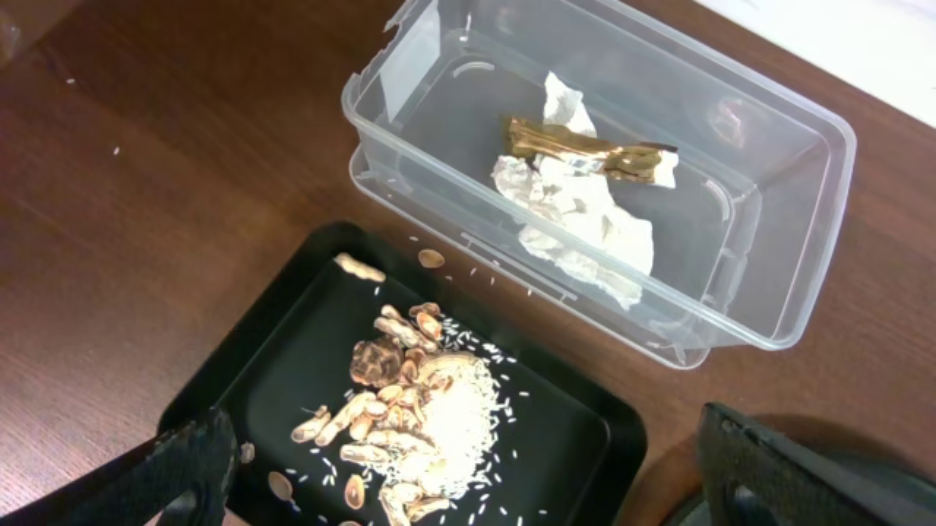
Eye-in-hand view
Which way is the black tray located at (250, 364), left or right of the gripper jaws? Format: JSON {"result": "left"}
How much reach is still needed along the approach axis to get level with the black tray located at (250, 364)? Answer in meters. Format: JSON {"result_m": 0.195}
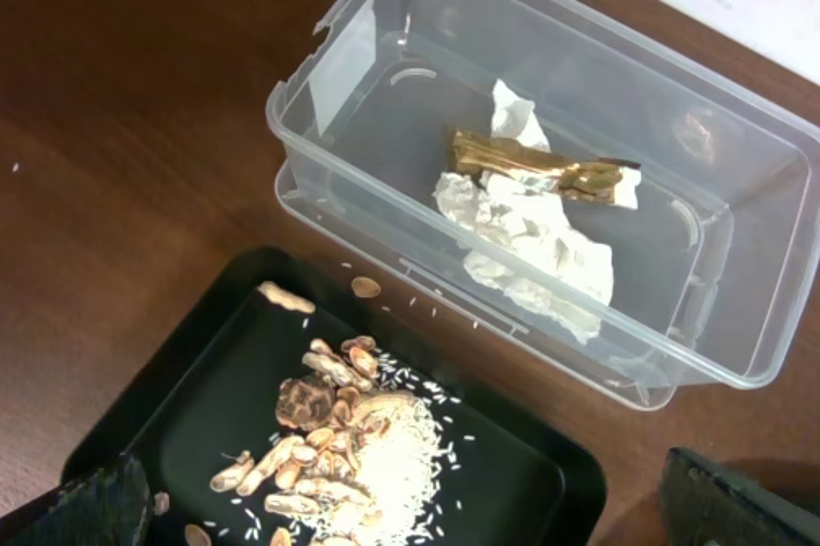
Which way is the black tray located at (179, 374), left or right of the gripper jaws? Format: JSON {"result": "left"}
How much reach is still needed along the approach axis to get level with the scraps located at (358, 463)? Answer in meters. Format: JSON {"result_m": 0.178}
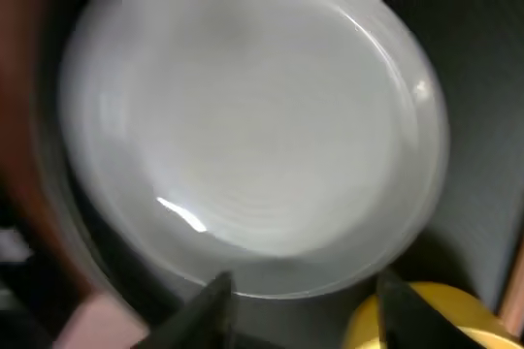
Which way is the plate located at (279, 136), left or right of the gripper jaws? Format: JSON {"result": "left"}
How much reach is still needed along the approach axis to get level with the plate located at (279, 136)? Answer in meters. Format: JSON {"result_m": 0.092}
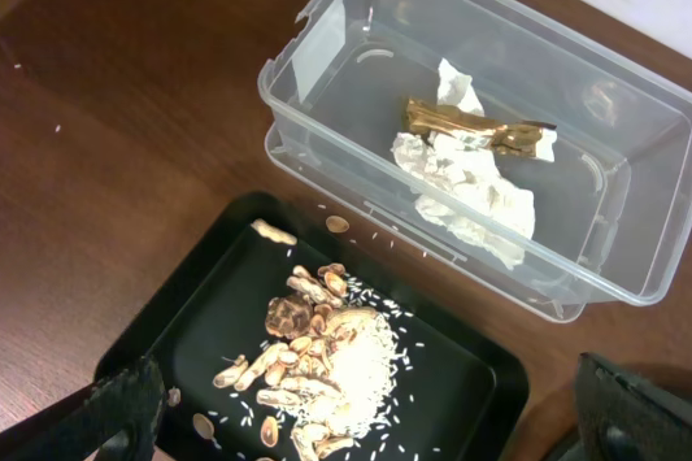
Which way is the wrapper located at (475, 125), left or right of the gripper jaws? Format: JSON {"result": "right"}
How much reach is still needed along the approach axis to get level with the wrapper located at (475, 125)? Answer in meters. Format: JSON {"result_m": 0.297}
